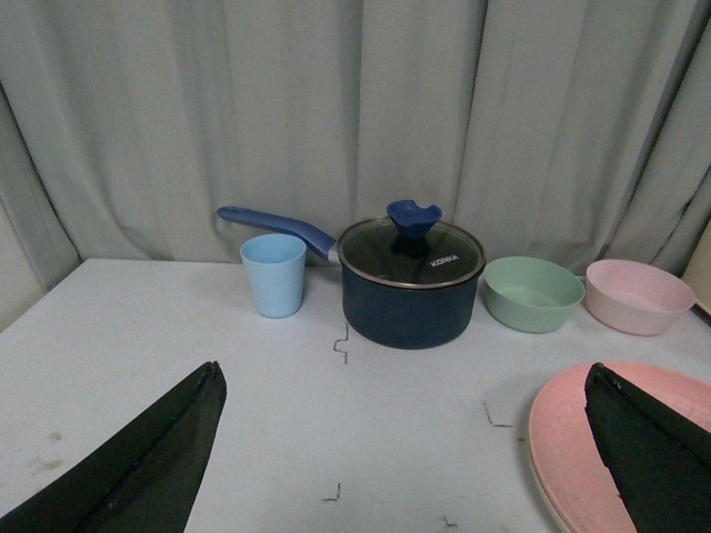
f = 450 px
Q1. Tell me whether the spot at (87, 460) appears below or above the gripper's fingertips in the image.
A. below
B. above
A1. A. below

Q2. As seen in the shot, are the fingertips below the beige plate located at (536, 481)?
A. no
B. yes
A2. A. no

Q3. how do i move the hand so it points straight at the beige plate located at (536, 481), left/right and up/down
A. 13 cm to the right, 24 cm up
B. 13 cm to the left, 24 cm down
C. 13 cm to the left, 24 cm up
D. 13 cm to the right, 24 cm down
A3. D. 13 cm to the right, 24 cm down

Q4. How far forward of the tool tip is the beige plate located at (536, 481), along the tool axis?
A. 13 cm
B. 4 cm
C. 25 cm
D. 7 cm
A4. A. 13 cm

